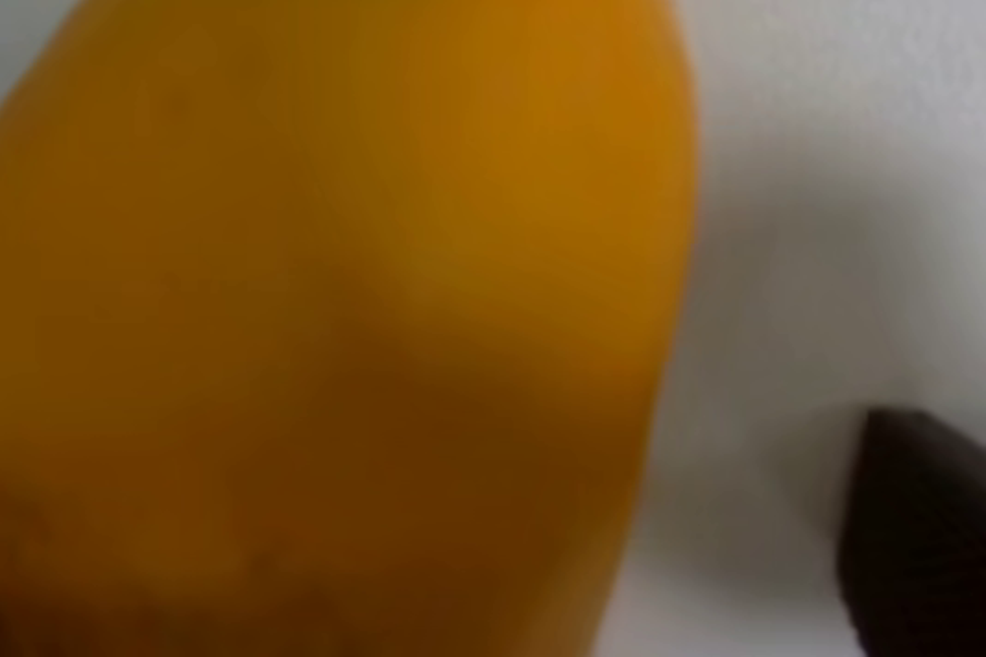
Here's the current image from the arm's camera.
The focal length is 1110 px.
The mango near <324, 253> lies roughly 0.056 m from the fingertips.
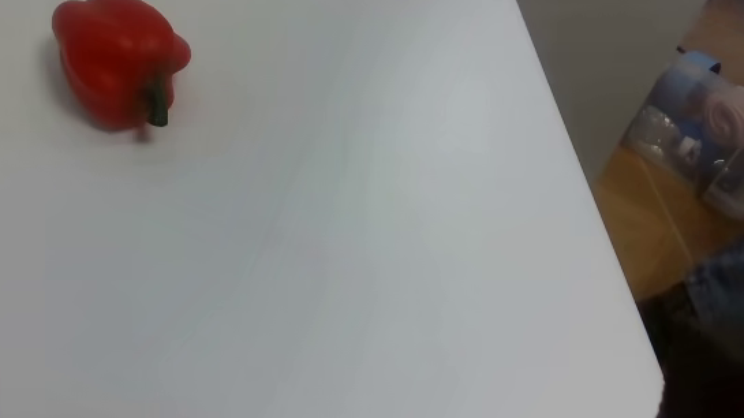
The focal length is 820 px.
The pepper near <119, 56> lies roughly 0.307 m from the fingertips.
